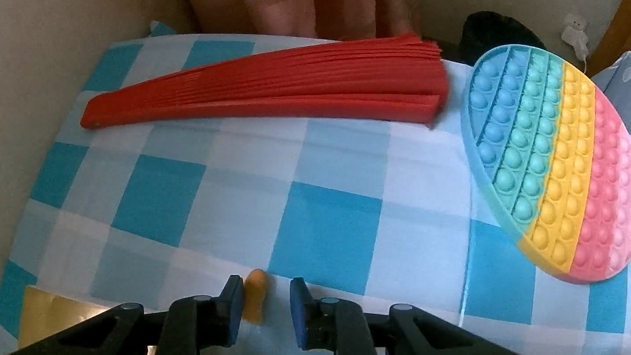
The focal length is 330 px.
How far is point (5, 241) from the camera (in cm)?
20.9
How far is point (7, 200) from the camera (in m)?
0.21
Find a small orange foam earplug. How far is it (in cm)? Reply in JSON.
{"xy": [255, 295], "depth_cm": 16.4}
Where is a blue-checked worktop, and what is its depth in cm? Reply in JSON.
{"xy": [323, 189], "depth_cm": 18.7}
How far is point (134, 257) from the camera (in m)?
0.19
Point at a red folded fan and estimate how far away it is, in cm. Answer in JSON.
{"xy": [279, 92], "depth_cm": 19.9}
